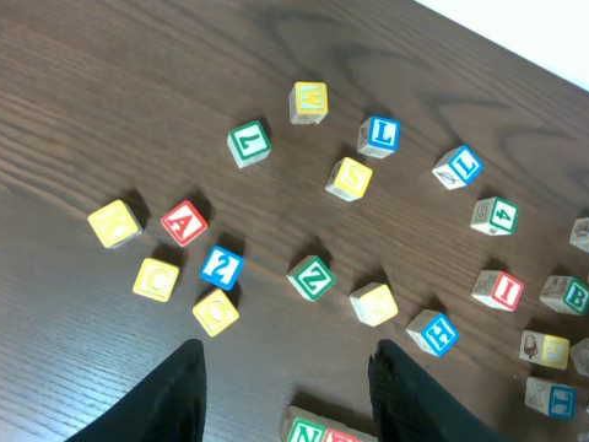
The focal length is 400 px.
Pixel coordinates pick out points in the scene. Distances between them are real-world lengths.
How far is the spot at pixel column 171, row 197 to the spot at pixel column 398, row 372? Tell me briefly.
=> approx 0.324 m
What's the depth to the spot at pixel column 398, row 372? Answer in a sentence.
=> Its depth is about 0.076 m.
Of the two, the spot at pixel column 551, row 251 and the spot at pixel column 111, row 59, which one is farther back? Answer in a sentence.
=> The spot at pixel column 551, row 251 is further.
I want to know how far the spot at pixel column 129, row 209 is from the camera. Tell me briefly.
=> 0.335 m or so.
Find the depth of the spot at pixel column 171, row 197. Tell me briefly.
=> 0.366 m.
